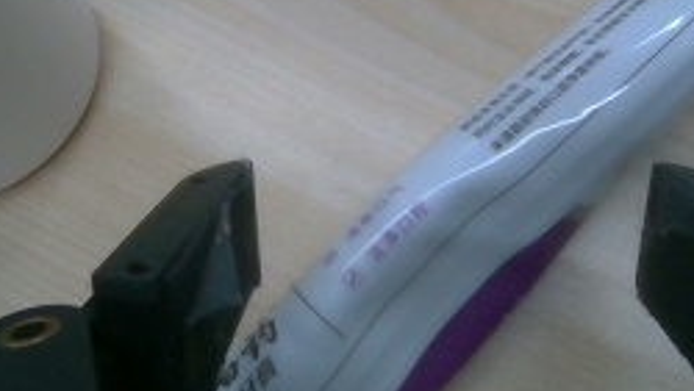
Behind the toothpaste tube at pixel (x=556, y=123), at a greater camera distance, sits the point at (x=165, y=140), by 4.5 cm.
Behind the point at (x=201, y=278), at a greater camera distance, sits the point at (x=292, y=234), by 6.3 cm.
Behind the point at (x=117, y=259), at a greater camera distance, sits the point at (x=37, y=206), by 8.1 cm.
